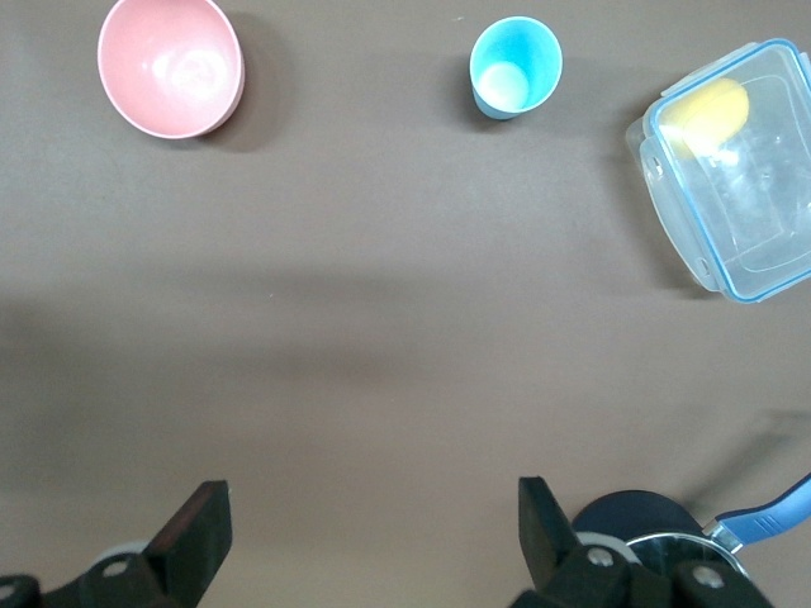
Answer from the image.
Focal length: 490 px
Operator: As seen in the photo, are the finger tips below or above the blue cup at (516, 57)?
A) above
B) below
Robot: B
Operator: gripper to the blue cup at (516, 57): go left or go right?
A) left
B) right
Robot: B
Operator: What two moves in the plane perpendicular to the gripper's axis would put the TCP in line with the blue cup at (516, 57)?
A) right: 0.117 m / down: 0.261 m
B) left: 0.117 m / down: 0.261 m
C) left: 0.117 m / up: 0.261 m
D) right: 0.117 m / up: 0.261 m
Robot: D
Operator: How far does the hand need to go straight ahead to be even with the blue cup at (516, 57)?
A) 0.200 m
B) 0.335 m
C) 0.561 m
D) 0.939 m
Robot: B
